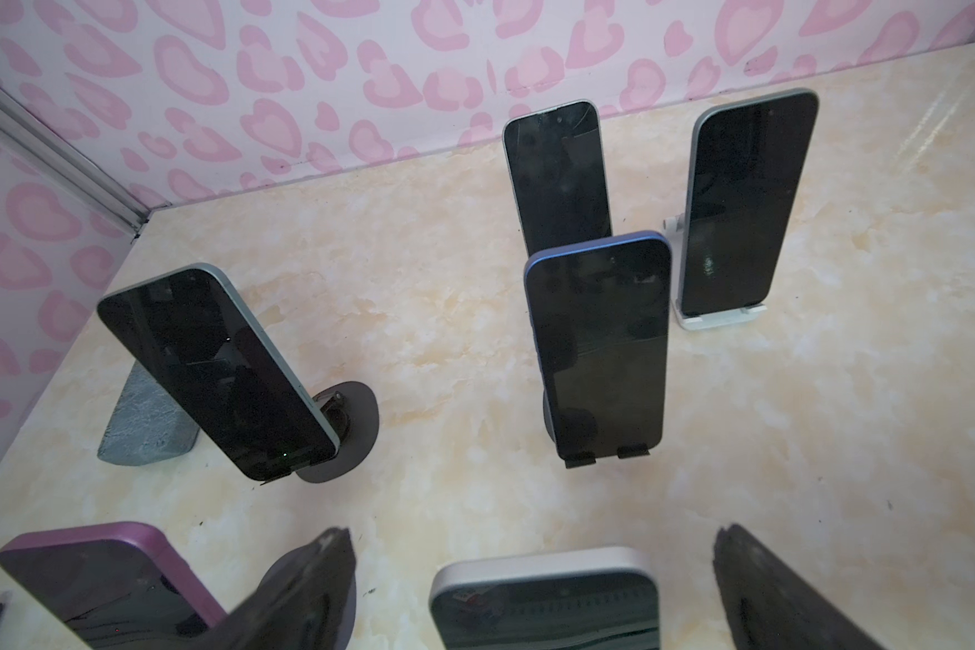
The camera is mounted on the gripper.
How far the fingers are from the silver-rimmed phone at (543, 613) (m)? 0.035 metres in a straight line.
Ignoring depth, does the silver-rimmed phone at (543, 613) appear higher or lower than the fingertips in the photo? In the photo, the silver-rimmed phone at (543, 613) appears lower than the fingertips.
